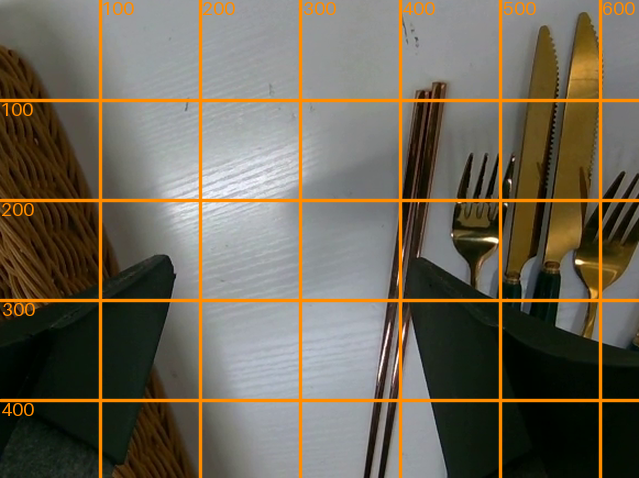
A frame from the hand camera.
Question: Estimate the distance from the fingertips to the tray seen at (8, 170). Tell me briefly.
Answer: About 145 millimeters from the tray seen at (8, 170).

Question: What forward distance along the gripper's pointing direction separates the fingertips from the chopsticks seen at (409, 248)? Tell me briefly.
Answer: Close to 45 millimeters.

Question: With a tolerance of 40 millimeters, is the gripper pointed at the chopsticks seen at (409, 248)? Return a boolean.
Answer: false

